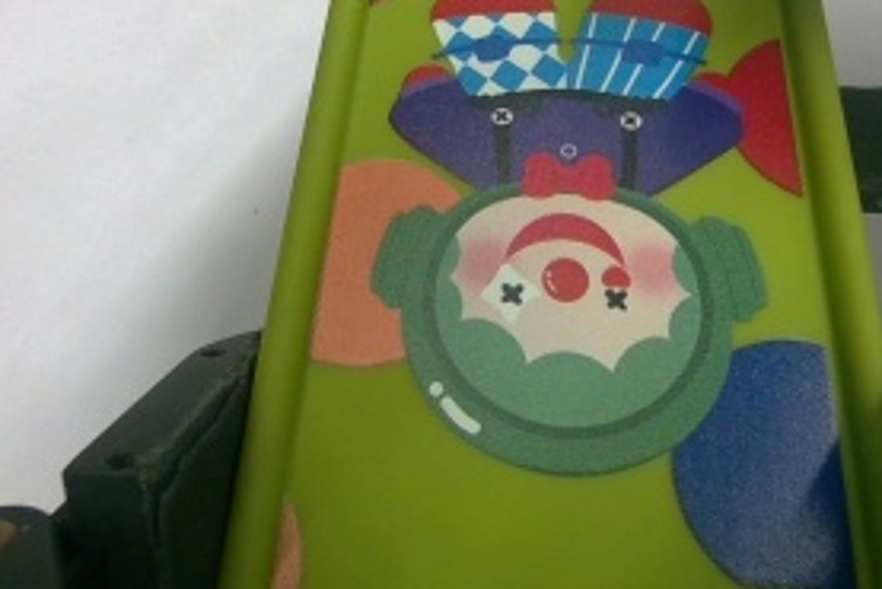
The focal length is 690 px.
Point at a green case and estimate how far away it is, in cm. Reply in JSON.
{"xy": [571, 507], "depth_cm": 6.8}
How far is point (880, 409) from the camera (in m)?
0.071
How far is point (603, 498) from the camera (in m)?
0.068
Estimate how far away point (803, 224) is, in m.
0.080
